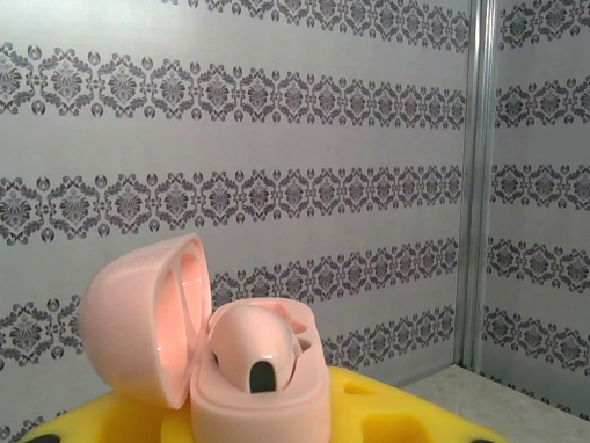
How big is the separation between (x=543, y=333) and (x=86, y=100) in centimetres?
80.0

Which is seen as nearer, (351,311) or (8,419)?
(8,419)

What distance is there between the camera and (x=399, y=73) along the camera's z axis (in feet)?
2.478

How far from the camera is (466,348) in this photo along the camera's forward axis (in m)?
0.911

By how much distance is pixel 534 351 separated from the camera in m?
0.824

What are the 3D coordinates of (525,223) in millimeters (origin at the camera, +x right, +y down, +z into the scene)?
(398, 3, 817)

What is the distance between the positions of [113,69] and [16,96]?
4.15 inches

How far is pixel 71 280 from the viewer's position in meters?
0.494

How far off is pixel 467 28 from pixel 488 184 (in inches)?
11.23

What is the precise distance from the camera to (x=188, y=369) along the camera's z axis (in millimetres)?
70

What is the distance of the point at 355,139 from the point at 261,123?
0.170 m

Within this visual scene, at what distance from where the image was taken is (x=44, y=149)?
1.524 feet

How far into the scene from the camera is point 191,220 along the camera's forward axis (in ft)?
1.877

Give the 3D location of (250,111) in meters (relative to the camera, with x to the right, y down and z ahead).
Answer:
(-0.059, -0.146, 0.605)

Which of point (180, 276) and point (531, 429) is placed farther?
point (531, 429)

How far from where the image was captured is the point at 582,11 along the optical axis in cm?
72.0

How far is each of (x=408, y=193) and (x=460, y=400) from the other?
347mm

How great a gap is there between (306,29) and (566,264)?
55.9cm

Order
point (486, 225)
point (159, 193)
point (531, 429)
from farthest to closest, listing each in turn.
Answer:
point (486, 225)
point (531, 429)
point (159, 193)

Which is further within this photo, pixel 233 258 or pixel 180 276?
pixel 233 258

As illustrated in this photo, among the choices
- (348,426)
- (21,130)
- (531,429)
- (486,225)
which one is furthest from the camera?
(486,225)

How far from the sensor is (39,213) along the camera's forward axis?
46.9cm

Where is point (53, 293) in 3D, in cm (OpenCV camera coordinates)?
(-26.7, 8.0, 48.5)
